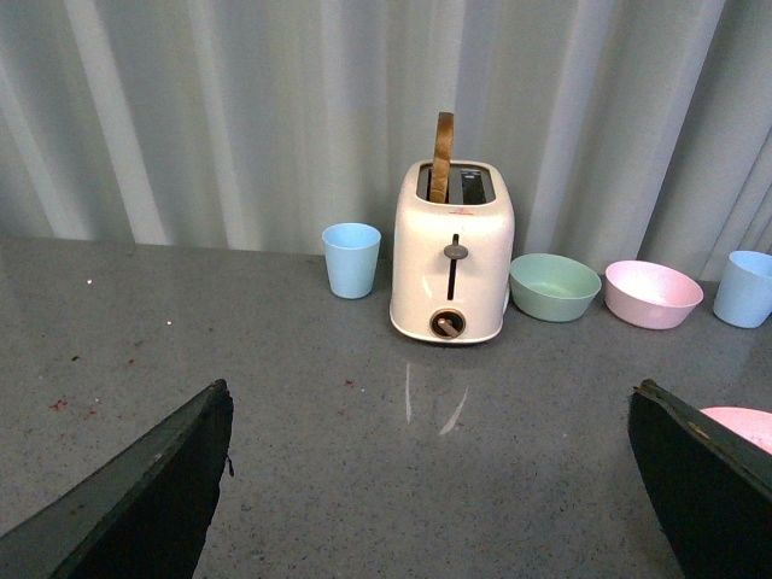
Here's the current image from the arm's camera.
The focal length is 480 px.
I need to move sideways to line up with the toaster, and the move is 59 millimeters to the right.
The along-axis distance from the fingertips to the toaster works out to 374 millimeters.
